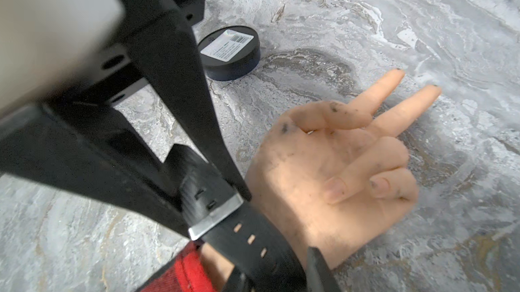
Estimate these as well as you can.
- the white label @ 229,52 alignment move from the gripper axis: Left 64 millimeters, then up 48 millimeters.
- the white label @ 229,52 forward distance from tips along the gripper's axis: 211 millimeters.
